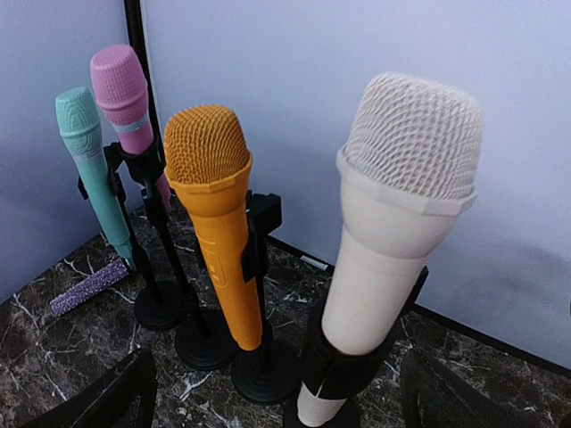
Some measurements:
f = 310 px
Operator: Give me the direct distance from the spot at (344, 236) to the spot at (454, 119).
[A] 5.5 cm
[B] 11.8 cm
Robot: A
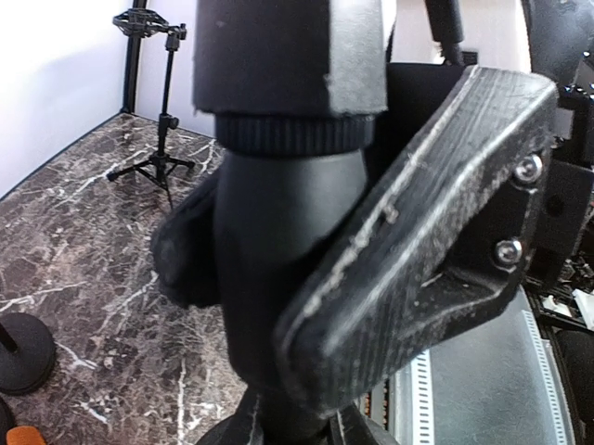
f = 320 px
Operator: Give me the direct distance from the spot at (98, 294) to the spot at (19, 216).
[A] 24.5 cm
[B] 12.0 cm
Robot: A
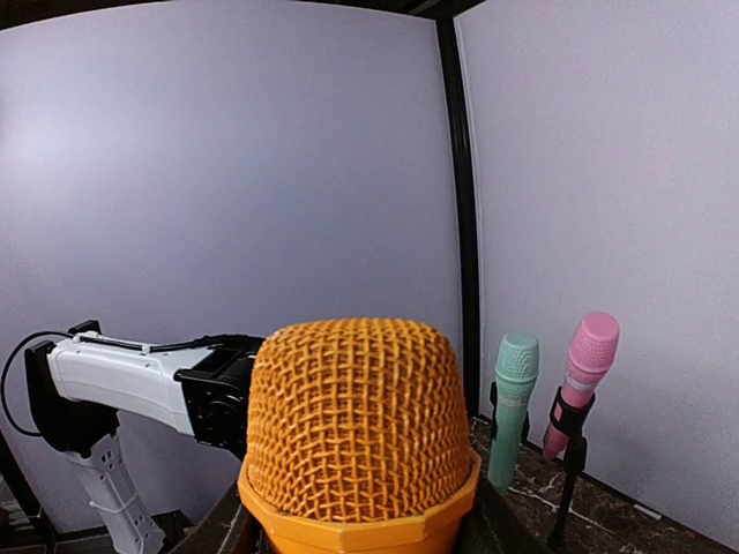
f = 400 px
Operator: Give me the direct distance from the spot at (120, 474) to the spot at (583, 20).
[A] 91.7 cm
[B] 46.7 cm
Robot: A
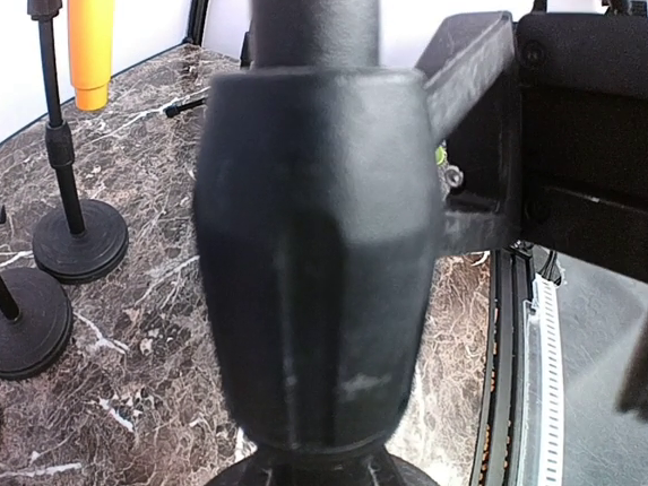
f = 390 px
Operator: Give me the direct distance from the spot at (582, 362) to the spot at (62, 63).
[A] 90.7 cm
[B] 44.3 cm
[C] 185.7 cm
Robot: A
